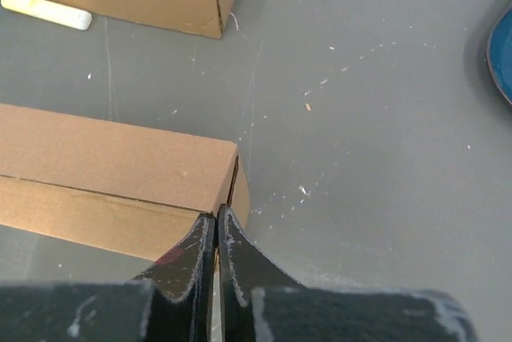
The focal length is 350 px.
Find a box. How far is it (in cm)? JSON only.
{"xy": [124, 188], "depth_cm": 16.7}
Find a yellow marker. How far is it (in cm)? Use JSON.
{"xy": [19, 3], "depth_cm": 41.8}
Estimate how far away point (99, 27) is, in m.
0.42
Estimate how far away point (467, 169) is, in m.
0.34
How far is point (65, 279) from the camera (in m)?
0.35
